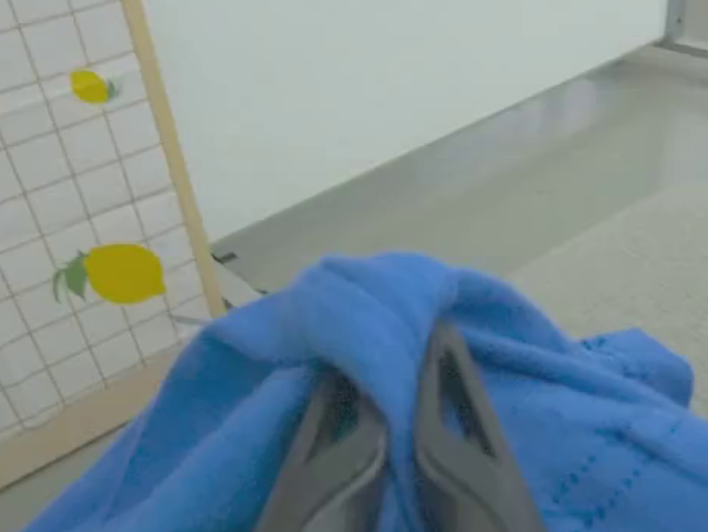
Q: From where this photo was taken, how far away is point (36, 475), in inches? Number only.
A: 34.4
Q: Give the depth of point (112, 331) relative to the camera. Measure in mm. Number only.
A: 862
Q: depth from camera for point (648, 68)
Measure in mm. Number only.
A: 1593
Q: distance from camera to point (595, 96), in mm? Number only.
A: 1520
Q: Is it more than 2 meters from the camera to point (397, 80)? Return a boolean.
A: False
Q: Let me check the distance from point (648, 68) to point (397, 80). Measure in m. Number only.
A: 0.716
